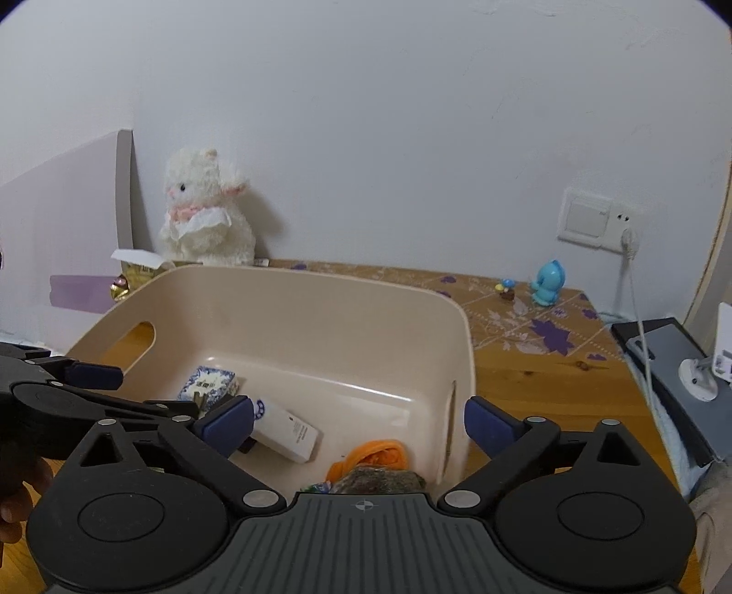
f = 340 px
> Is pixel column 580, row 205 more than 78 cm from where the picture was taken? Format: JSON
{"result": false}
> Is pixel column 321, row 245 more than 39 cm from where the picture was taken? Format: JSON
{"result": true}
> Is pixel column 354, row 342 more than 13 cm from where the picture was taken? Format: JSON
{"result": true}
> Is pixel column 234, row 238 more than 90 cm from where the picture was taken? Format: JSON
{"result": false}
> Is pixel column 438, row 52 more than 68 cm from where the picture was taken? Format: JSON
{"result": false}
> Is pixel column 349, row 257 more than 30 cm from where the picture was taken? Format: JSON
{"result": true}
